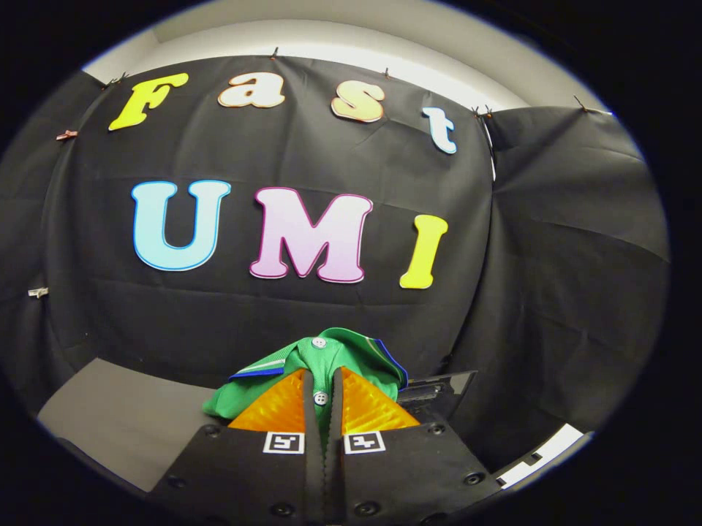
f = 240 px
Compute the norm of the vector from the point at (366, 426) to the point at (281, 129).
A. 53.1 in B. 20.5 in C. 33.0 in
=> C. 33.0 in
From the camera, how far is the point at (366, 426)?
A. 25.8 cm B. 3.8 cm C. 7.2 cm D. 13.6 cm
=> C. 7.2 cm
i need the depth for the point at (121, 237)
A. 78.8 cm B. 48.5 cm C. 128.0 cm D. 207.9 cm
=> B. 48.5 cm
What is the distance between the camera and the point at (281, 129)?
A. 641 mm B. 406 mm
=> A. 641 mm
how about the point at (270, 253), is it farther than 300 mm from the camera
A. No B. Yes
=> B. Yes
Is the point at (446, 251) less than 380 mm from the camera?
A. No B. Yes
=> A. No
